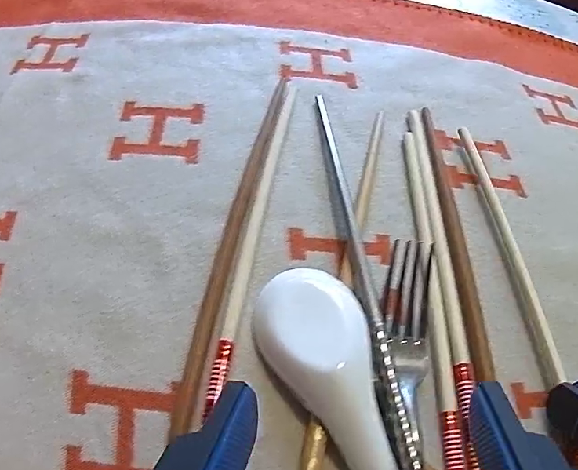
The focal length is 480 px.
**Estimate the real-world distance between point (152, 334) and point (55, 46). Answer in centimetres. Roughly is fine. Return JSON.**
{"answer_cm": 22}

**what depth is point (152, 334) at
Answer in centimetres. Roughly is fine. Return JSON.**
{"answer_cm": 18}

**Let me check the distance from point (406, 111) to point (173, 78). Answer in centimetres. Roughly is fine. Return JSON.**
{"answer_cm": 14}

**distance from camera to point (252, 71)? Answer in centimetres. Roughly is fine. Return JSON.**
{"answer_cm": 27}

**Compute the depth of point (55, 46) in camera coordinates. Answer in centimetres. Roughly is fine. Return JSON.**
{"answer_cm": 28}

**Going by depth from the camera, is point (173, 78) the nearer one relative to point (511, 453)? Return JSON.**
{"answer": false}

